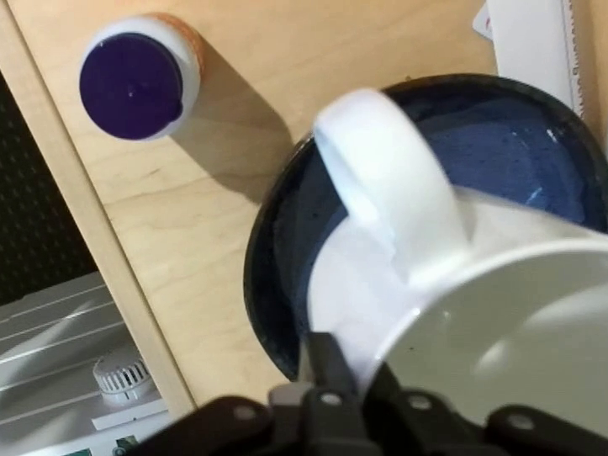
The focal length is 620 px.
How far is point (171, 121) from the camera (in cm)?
24.8
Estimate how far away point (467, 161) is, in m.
0.35
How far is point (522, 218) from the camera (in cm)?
15.5
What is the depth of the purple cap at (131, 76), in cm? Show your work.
Actual size ≈ 3.9 cm
Endpoints: (131, 33), (131, 139)
Apparent size = 139 − 33 = 106 px
Distance from the camera = focal length × actual size / apparent size = 620 × 3.9 / 106 = 22.8 cm
